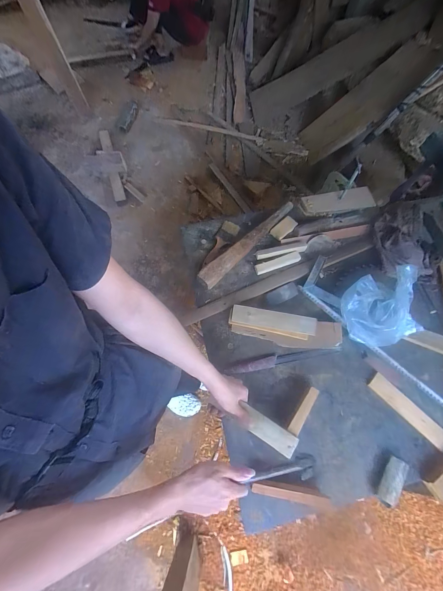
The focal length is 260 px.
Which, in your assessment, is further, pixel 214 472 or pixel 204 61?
pixel 204 61

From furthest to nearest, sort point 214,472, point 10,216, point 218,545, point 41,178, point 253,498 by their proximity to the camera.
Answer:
point 218,545, point 253,498, point 214,472, point 41,178, point 10,216

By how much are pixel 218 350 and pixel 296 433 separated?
0.915 ft

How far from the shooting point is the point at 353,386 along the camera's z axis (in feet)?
2.294

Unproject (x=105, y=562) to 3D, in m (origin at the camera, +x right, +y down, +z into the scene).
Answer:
(-0.510, 1.169, 1.131)

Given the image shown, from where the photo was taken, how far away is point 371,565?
1129 mm

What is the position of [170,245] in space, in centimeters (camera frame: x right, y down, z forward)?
(-32.1, -31.5, 161.9)

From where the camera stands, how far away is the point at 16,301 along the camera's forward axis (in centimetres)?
25.2

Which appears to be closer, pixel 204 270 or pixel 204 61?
pixel 204 270

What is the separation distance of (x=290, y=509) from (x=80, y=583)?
3.883 ft

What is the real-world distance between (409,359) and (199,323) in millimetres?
610

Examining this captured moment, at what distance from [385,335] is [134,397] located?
2.023ft

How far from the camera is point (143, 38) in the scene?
194.7 centimetres

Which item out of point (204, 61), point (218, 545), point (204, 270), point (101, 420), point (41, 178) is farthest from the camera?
point (204, 61)

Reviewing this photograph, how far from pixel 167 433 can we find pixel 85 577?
63.7 cm

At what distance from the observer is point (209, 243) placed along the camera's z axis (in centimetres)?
83.8

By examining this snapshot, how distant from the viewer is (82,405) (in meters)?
0.361

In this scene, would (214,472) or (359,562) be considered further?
(359,562)

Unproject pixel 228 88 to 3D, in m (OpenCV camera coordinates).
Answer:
(0.055, -1.545, 1.933)

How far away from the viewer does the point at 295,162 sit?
190.2 cm

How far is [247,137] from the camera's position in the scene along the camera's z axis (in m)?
1.854

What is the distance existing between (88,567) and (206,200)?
199.8 centimetres

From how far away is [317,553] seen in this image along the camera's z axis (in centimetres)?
113.8
